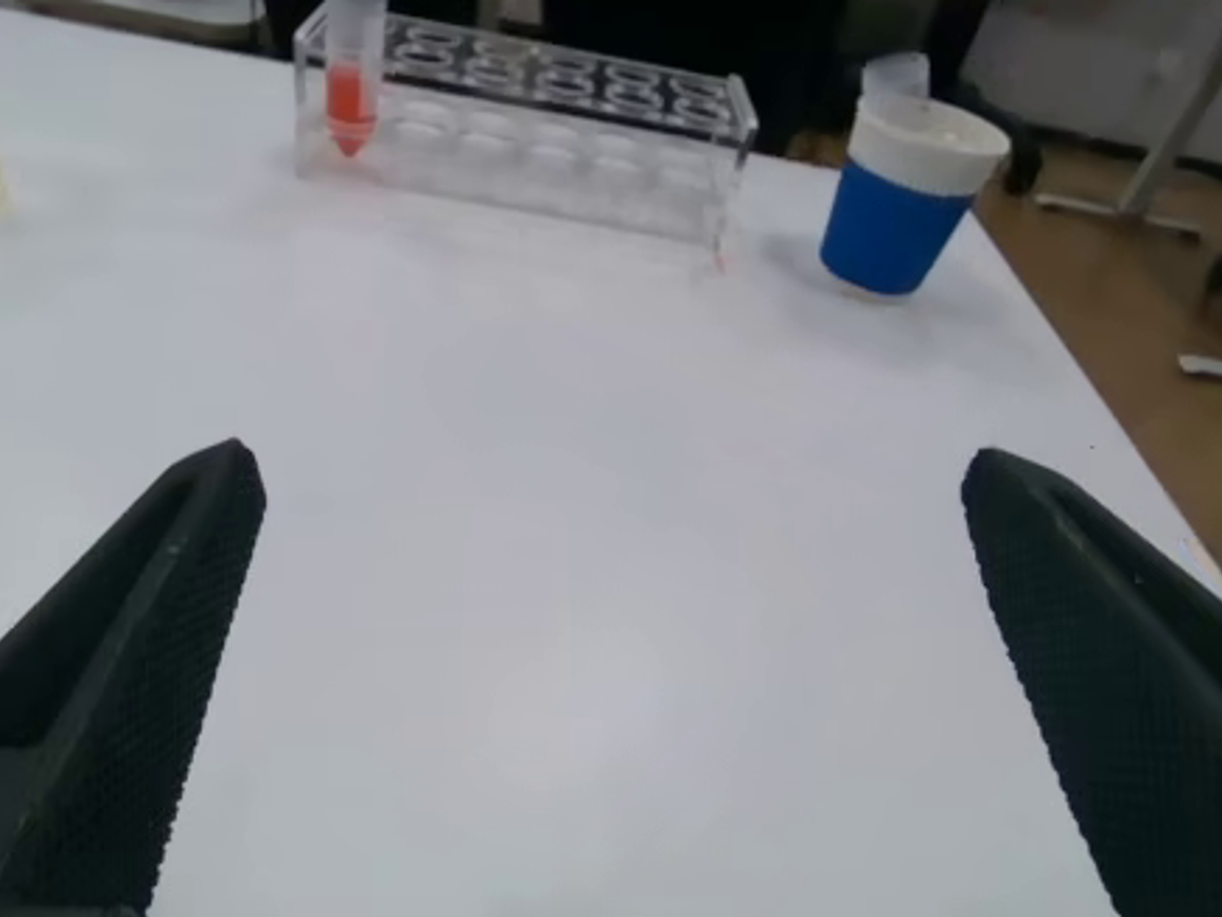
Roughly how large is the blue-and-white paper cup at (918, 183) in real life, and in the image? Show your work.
Actual span: about 10.2 cm
Edges: (888, 297), (939, 104)
Span in pixels = sqrt((939 - 888)^2 + (297 - 104)^2) = 200 px
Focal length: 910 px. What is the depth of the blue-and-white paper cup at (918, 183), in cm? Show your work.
Depth = focal length * actual span / span in pixels = 910 * 10.2 / 200 = 46.4 cm
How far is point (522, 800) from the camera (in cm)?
25.0
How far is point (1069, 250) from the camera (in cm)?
256.7
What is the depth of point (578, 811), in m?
0.250
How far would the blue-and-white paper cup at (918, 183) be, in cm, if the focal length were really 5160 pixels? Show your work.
Depth = focal length * actual span / span in pixels = 5160 * 10.2 / 200 = 263.2 cm
